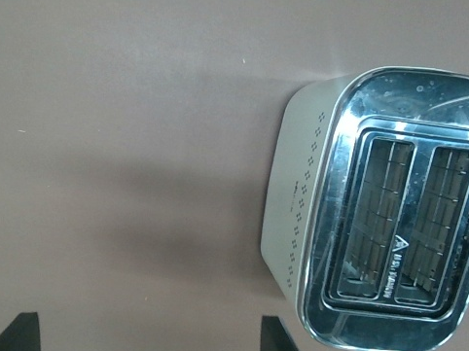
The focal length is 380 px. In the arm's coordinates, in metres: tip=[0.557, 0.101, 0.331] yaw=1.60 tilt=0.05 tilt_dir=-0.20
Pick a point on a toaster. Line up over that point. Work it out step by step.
Toaster: pixel (379, 210)
Spot straight below the gripper: (170, 190)
Offset right in the picture ≈ 0.190 m
Offset up in the picture ≈ 0.008 m, ignoring height (the point only appears below the landing spot because of the viewpoint)
Picture right, in the arm's axes = (cos(yaw), sin(yaw)) = (cos(1.60), sin(1.60)) = (-0.029, 1.000)
Picture up, in the arm's axes = (-sin(yaw), cos(yaw)) = (-1.000, -0.029)
Move = offset right × picture right + offset up × picture up = 0.190 × (-0.029, 1.000) + 0.008 × (-1.000, -0.029) = (-0.014, 0.190) m
Goal = tip + move = (0.557, 0.101) + (-0.014, 0.190) = (0.543, 0.291) m
Length of the move = √((-0.014)² + 0.190²) = 0.191 m
Lined up already (within 0.02 m)? 0.191 ≥ 0.02, so no
